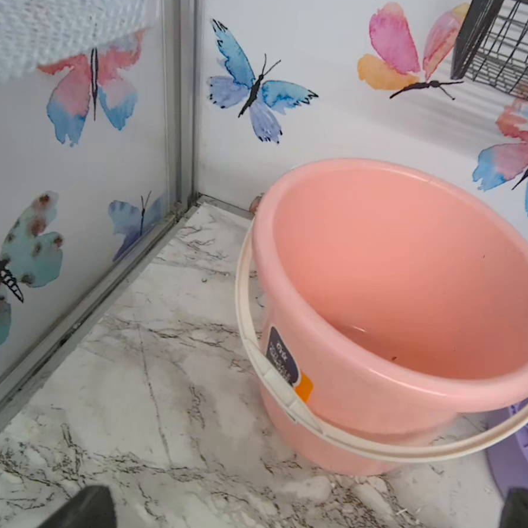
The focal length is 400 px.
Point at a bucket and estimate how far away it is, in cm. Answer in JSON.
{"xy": [415, 308], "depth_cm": 38.2}
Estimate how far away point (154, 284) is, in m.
0.436
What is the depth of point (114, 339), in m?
0.380
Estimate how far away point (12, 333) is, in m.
0.384
